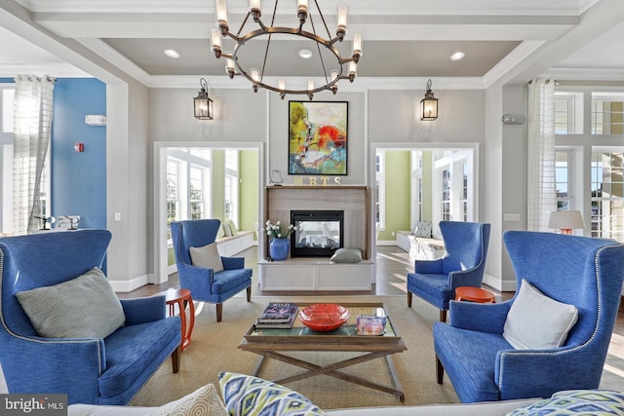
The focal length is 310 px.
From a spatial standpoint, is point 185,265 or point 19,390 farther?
point 185,265

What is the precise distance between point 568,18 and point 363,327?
3.40 metres

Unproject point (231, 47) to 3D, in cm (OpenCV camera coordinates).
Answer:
(-98, -196, 372)

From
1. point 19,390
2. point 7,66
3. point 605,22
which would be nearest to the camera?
point 19,390

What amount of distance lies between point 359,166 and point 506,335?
3.19m

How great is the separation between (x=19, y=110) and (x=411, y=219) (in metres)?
8.58

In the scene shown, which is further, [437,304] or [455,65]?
[455,65]

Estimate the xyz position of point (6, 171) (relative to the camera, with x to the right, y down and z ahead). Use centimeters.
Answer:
(-448, -53, 447)

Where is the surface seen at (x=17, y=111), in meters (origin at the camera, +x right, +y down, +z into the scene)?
(-4.02, -1.32, 4.16)

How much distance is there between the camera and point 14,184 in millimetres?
4141

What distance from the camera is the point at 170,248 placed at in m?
5.30

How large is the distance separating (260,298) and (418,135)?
10.8ft

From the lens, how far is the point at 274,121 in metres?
4.66

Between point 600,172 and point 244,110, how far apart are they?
546 centimetres

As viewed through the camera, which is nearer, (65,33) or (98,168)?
(65,33)

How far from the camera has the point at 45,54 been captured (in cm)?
388

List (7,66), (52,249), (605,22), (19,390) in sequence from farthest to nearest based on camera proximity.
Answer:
(7,66)
(605,22)
(52,249)
(19,390)

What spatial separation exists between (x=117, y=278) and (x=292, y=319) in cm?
330

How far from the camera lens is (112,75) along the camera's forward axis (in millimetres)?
3951

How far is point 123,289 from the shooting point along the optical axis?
4250 mm

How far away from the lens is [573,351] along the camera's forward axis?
1428 millimetres

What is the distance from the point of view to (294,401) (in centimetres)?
75

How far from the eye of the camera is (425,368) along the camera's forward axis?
2.30m
